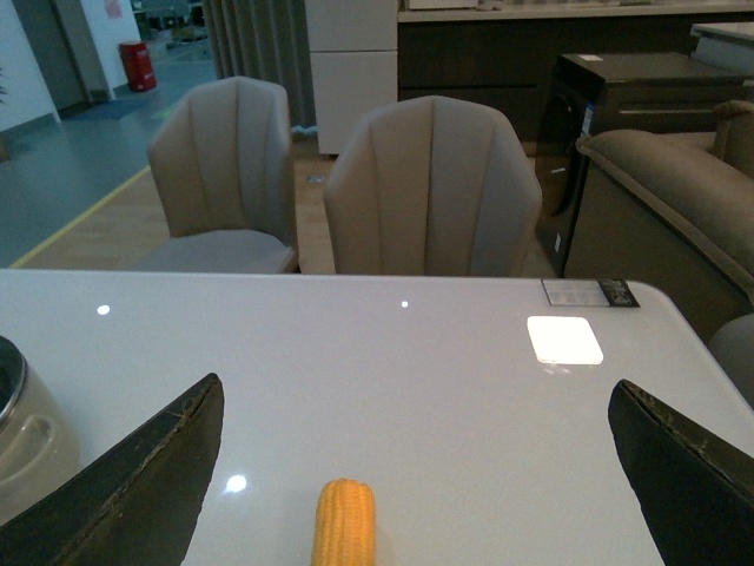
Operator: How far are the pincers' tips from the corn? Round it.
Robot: About 30 cm
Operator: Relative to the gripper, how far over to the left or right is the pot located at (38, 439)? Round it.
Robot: Left 29 cm
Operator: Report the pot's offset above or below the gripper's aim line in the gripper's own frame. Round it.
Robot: Down 23 cm
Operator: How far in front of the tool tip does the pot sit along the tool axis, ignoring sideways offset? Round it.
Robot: About 19 cm
